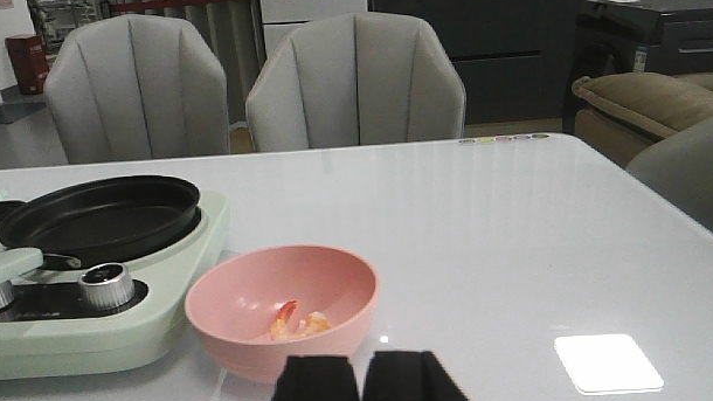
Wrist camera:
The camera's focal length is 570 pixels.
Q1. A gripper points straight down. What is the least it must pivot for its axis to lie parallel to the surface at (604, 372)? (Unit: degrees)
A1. 89 degrees

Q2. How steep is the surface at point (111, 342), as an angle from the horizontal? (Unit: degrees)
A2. 89 degrees

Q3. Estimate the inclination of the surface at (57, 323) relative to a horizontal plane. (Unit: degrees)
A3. 3 degrees

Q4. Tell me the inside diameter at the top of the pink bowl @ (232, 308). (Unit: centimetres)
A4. 12.8cm

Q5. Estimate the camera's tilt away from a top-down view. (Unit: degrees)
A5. 68 degrees

